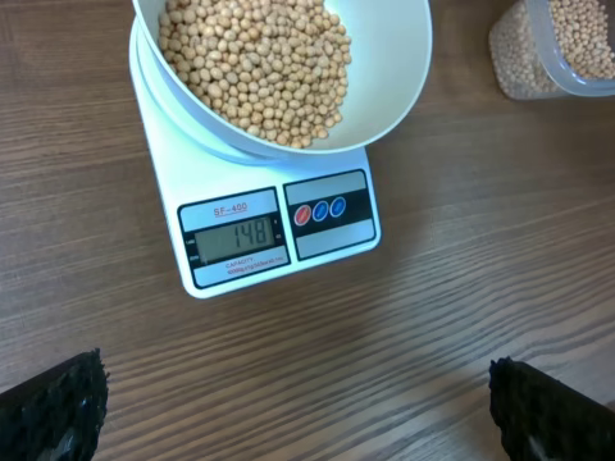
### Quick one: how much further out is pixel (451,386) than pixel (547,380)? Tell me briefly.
Roughly 27.2 centimeters farther from the camera.

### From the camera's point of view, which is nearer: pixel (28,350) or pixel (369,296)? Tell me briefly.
I'd say pixel (28,350).

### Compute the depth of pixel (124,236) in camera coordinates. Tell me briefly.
Close to 26.8 centimeters.

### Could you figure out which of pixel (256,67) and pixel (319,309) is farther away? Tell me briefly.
Farther: pixel (319,309)

